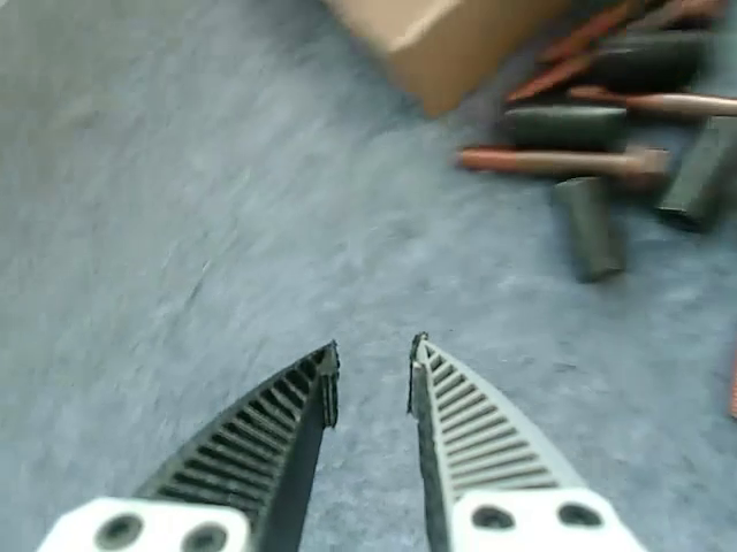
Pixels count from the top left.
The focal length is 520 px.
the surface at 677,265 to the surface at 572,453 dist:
3 inches
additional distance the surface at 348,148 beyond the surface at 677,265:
2 inches
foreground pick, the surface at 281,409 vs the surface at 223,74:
the surface at 281,409
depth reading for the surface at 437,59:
7 inches
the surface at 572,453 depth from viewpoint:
7 inches
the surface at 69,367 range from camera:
11 inches
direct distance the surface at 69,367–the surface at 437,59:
10 inches
